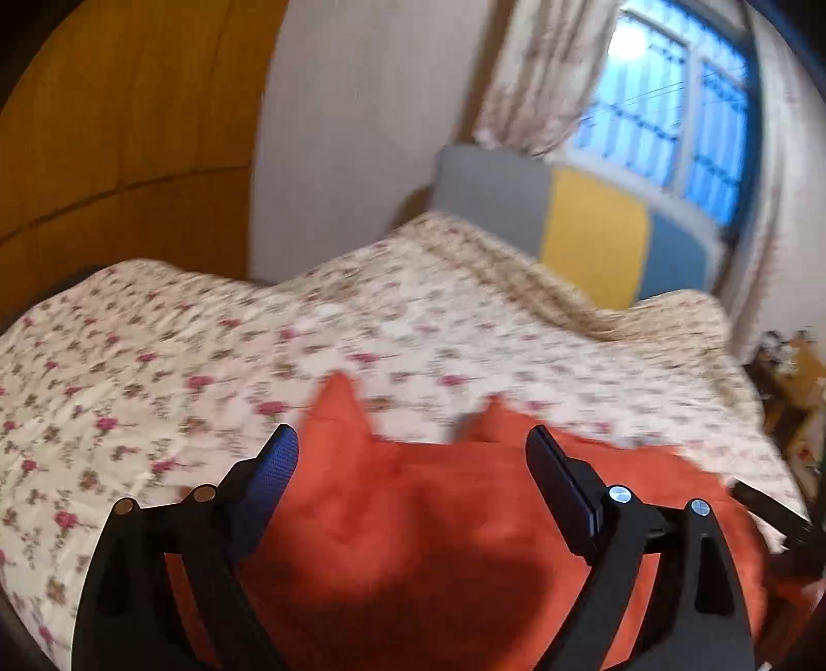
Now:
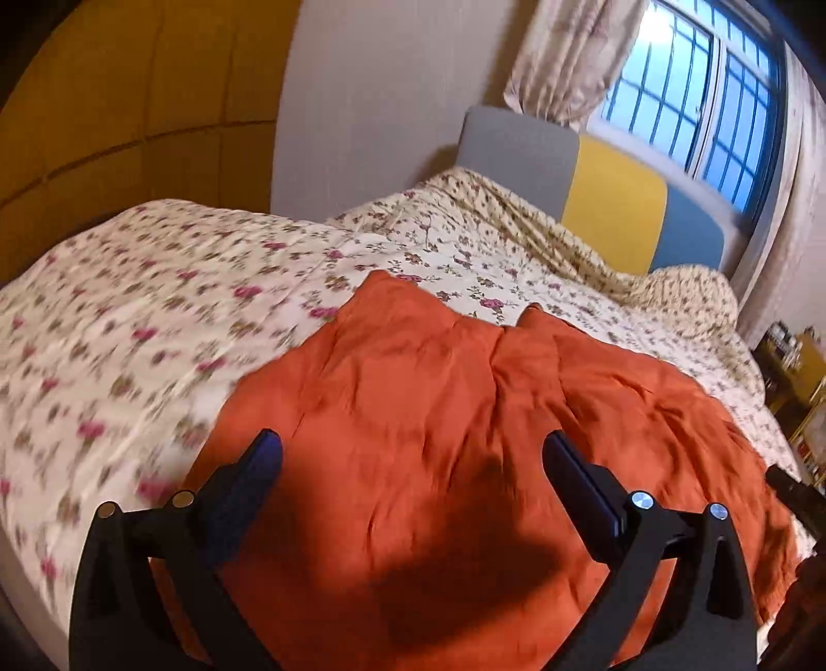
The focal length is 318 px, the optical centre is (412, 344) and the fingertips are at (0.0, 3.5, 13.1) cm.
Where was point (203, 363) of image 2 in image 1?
[158, 462]
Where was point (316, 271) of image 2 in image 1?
[267, 356]
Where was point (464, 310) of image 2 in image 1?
[420, 394]
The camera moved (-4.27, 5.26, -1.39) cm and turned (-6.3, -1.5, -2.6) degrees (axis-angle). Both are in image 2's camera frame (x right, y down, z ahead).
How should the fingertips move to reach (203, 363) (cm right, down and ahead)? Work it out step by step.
Same point in image 1: (158, 462)
Lens distortion: too large to triangulate
Depth by eye ≈ 21.5 cm
Right of the camera ≈ -16.8 cm
Down from the camera ≈ 1.5 cm
Offset = (right, down, depth) - fingertips = (-16.8, 1.5, 21.5) - (0.0, 3.5, 13.1) = (-16.8, -2.0, 8.4) cm
Between the fingers? no
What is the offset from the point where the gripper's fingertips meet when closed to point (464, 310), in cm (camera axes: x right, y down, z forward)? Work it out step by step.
Same point in image 1: (420, 394)
Lens distortion: small
Without the rotation = (420, 394) rotated by (6.3, 1.5, 2.6) degrees = (427, 359)
Parallax in y = 359 - 310 = 49 px
Pixels from centre = 359 - 344 = 15 px
Depth = (focal length × move down - pixels from centre × move ahead) / parallax = (318 × 5.26 - 15 × (-1.39)) / 49 = (1672.68 - (-20.85)) / 49 = 1693.53 / 49 = 34.6 cm
Right of the camera = (x - centre x) × depth / focal length = (464 - 412) × 34.6 / 318 = 5.7 cm
Down from the camera = (y - centre y) × depth / focal length = (310 - 344) × 34.6 / 318 = -3.7 cm
Offset = (right, down, depth) - fingertips = (5.7, -3.7, 34.6) - (0.0, 3.5, 13.1) = (5.7, -7.2, 21.5) cm
Between the fingers? no
